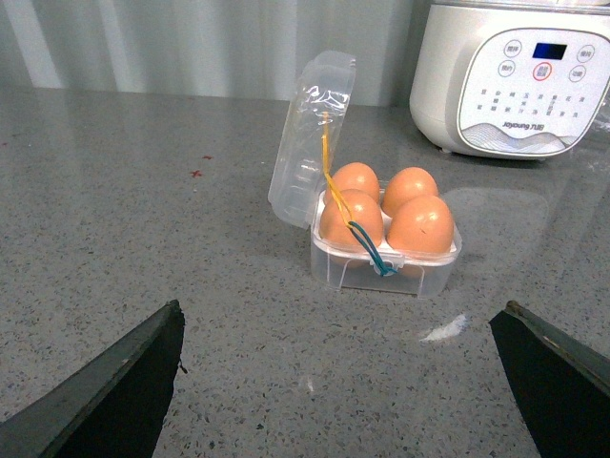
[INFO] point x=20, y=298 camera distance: 24.0 centimetres
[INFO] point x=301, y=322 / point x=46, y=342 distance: 14.5 centimetres
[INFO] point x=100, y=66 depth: 68.3 centimetres
